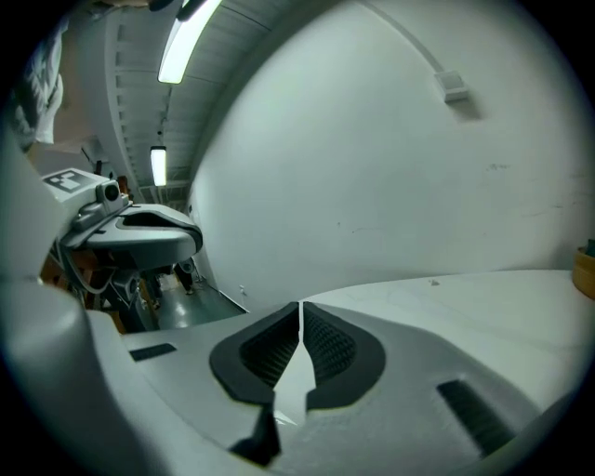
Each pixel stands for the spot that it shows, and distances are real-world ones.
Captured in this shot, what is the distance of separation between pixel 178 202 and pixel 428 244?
4784 millimetres

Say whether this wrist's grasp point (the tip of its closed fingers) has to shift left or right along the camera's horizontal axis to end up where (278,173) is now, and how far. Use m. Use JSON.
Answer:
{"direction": "left", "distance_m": 0.105}

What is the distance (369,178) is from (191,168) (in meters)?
3.309

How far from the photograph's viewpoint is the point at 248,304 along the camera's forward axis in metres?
1.436

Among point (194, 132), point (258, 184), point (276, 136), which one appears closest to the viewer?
point (276, 136)

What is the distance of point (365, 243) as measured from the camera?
507mm

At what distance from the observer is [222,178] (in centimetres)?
124.4

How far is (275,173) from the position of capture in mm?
745

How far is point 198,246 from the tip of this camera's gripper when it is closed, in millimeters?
95

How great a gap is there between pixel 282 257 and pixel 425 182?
2.564 ft

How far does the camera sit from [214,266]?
2.111 m

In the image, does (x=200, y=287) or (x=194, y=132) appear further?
(x=200, y=287)

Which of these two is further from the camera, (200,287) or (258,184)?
(200,287)

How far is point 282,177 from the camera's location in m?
0.721

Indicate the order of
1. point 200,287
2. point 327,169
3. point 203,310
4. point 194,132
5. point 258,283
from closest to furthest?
point 327,169, point 258,283, point 194,132, point 203,310, point 200,287

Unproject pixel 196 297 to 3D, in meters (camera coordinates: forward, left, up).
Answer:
(2.301, 2.041, -1.284)

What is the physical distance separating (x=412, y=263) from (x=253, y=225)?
0.962 m

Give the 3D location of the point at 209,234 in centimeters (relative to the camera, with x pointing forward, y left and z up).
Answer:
(192.9, 135.7, -1.4)

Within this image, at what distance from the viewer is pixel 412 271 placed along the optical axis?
40.8 cm

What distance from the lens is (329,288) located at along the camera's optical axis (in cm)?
66.3

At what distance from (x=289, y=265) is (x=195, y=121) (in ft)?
7.363

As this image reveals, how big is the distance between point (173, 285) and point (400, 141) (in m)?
5.088

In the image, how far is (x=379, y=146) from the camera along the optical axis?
39.4cm

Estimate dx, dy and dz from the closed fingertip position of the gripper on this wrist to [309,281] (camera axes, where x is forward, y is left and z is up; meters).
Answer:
(0.642, -0.064, -0.208)

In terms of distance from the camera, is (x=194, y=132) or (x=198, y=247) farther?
(x=194, y=132)

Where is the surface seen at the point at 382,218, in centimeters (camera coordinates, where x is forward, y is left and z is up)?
(44.8, -29.4, 5.6)

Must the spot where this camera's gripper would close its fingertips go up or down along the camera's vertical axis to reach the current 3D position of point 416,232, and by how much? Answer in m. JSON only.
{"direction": "up", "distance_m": 0.056}
